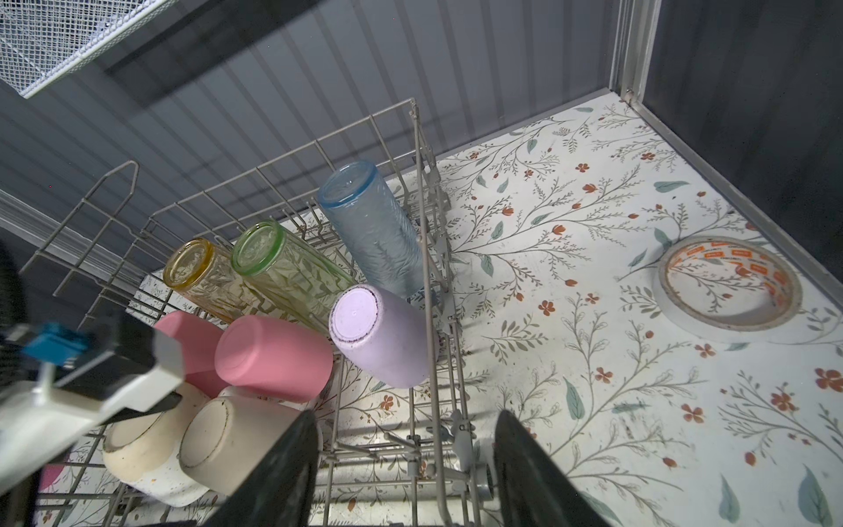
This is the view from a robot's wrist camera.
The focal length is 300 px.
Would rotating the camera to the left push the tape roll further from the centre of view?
yes
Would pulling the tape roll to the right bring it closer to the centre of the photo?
no
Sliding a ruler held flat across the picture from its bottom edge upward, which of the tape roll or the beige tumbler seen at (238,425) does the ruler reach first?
the beige tumbler
